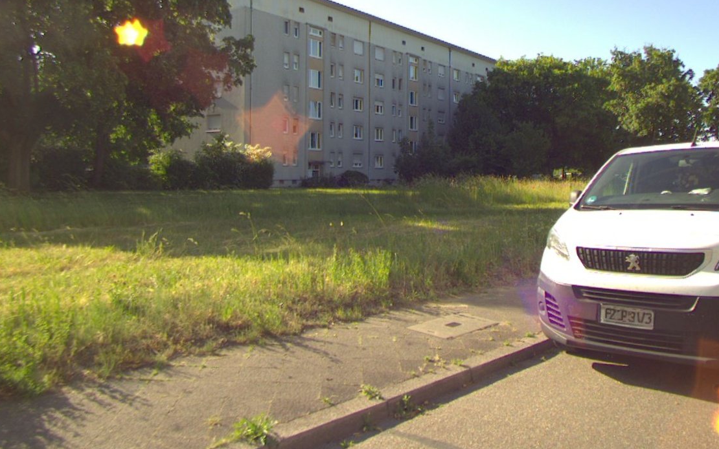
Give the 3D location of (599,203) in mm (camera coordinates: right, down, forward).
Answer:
(2115, -180, 5679)

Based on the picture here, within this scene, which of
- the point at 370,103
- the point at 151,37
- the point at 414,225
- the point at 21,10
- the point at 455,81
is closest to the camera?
the point at 414,225

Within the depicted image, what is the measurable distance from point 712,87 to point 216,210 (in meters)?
78.8

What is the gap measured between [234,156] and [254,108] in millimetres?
6601

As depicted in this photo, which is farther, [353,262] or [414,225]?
[414,225]

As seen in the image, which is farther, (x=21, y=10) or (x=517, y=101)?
(x=517, y=101)

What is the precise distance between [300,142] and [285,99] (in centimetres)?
386

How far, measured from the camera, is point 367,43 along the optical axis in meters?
61.9

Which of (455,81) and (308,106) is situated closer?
(308,106)

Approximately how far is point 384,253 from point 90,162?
34.9m

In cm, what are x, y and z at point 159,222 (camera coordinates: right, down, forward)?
(-435, -5, 1401)

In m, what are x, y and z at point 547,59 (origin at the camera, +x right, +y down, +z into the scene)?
(19.42, -16.35, 65.25)

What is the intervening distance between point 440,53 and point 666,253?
2842 inches

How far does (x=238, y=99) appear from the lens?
4966cm

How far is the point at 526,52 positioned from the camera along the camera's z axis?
214 ft

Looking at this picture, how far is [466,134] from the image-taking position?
54.7 metres

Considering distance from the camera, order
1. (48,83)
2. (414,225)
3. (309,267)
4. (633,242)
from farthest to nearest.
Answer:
(48,83)
(414,225)
(309,267)
(633,242)

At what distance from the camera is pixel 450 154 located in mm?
50448

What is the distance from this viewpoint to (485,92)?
2537 inches

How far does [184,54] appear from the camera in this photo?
26246mm

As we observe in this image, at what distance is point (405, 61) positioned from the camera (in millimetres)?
67757

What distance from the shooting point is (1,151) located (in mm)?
31713

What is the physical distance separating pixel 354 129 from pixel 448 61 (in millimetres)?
20499
